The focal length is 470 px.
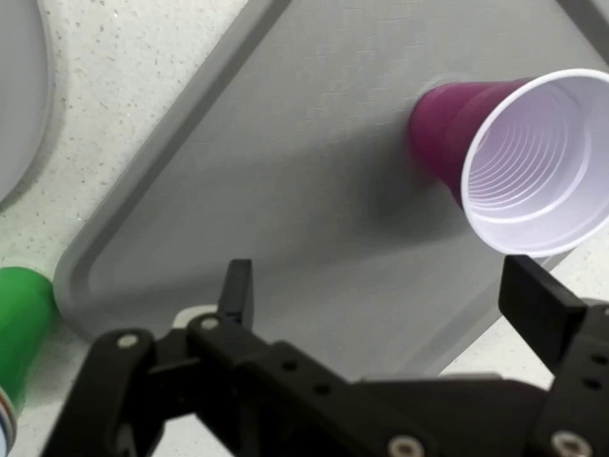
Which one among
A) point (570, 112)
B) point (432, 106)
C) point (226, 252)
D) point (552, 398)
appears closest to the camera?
point (552, 398)

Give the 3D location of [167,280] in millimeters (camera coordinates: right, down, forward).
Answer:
(-108, 41, 362)

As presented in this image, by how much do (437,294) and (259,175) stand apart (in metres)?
0.186

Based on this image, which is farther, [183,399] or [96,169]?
[96,169]

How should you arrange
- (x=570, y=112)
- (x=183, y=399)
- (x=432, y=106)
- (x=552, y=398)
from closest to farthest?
(x=552, y=398), (x=183, y=399), (x=570, y=112), (x=432, y=106)

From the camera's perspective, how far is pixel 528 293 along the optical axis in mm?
144

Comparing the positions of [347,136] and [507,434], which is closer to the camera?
[507,434]

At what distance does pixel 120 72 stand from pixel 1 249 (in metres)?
0.160

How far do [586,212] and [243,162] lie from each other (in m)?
0.211

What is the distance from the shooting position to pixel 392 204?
14.22 inches

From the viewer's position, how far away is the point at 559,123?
0.814ft

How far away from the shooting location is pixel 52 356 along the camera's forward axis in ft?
1.231

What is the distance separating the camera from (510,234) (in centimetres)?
24.7

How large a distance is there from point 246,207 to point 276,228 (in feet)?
0.094

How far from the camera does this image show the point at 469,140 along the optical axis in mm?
220

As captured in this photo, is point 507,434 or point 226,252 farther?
point 226,252

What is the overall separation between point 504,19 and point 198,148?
0.224m

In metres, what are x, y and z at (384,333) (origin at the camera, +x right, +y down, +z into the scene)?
(0.070, 0.092, 0.412)

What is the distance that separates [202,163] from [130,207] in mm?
62

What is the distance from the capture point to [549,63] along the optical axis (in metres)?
0.332

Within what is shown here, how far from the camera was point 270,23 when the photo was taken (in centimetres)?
29.6

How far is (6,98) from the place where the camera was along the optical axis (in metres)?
0.284

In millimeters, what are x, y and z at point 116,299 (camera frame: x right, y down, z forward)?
(-148, 56, 361)
